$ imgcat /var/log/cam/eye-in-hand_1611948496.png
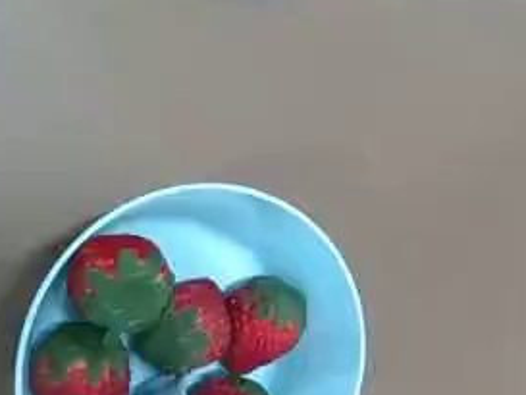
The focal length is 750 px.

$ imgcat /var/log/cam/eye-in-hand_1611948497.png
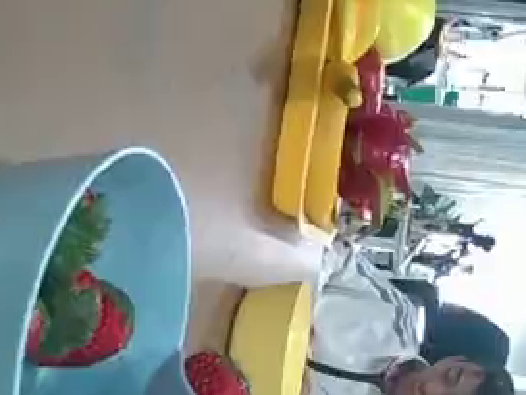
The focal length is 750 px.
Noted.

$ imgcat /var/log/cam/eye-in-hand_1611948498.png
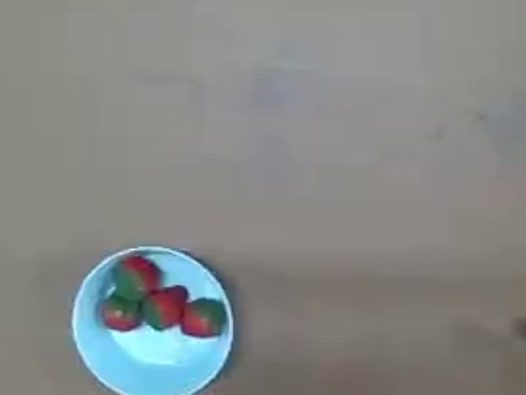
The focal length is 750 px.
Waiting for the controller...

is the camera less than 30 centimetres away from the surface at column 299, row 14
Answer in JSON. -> {"result": false}
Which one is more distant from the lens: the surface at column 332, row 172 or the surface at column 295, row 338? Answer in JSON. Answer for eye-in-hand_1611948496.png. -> {"result": "surface at column 332, row 172"}
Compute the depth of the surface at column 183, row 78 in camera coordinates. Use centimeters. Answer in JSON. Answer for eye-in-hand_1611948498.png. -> {"result_cm": 59.0}
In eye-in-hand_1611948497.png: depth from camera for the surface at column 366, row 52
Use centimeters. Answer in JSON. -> {"result_cm": 71.4}
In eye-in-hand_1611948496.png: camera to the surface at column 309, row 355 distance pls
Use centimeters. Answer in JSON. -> {"result_cm": 27.9}
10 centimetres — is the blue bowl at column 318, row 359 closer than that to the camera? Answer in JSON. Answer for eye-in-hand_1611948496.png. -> {"result": false}
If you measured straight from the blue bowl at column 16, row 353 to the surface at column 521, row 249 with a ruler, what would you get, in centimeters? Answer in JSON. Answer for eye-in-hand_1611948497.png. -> {"result_cm": 656.0}
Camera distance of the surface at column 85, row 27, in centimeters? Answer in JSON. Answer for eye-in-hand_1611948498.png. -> {"result_cm": 59.3}
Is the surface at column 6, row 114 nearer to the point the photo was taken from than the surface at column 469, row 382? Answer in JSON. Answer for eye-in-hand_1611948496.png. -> {"result": true}
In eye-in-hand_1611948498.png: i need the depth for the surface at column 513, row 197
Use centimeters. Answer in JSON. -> {"result_cm": 58.2}
